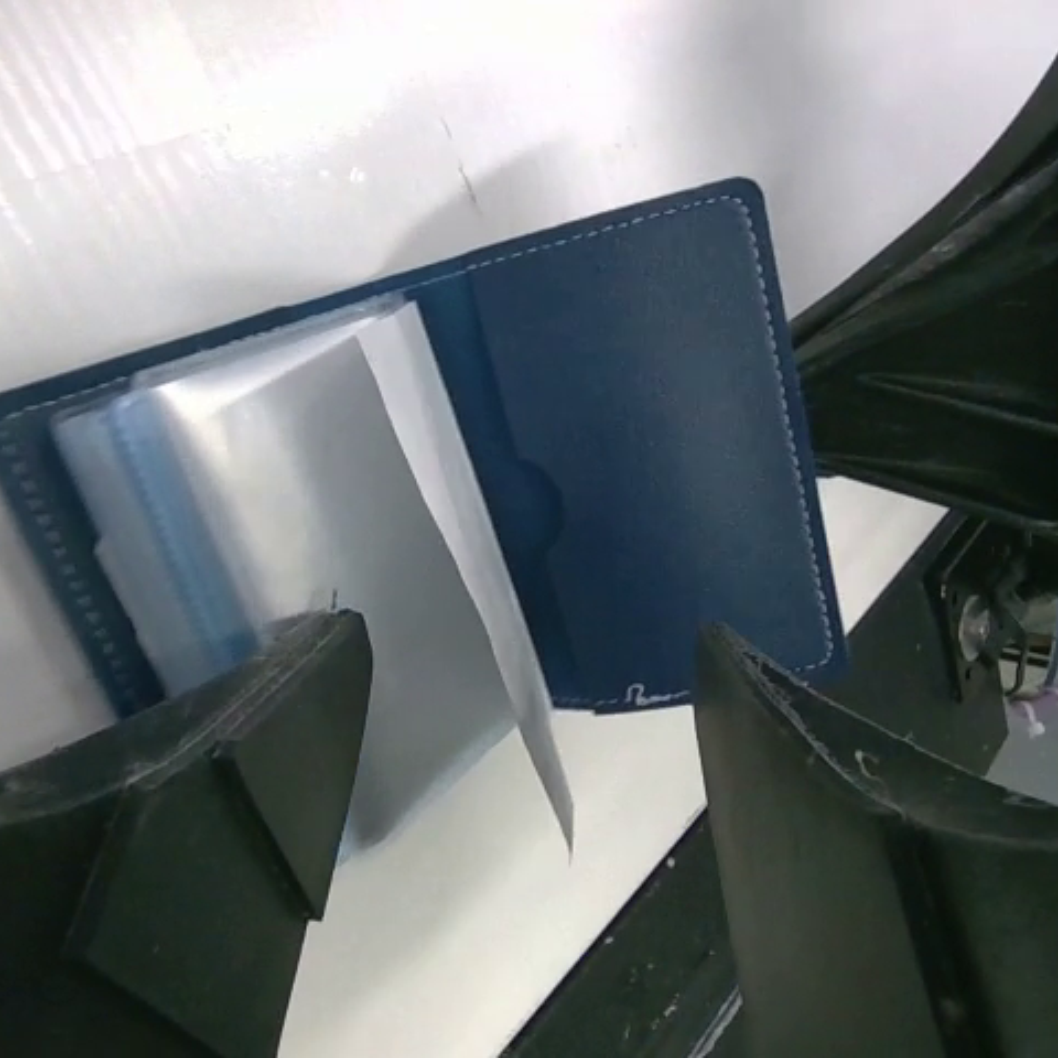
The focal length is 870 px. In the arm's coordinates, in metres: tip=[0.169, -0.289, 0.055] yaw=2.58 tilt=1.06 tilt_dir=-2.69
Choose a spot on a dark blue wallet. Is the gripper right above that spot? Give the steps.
Dark blue wallet: at (616, 353)
Spot straight below the gripper: (438, 613)
Error right in the image ≈ 0.027 m
Error up in the image ≈ 0.051 m
Image right, in the arm's axes = (cos(yaw), sin(yaw)) = (cos(2.58), sin(2.58)) = (-0.846, 0.533)
Image up, in the arm's axes = (-sin(yaw), cos(yaw)) = (-0.533, -0.846)
Move = error right × image right + error up × image up = 0.027 × (-0.846, 0.533) + 0.051 × (-0.533, -0.846) = (-0.050, -0.029) m
Target = tip + move = (0.169, -0.289) + (-0.050, -0.029) = (0.119, -0.318) m
Distance to move = √((-0.050)² + (-0.029)²) = 0.058 m
Lined up (within 0.02 m)? 0.058 ≥ 0.02, so no
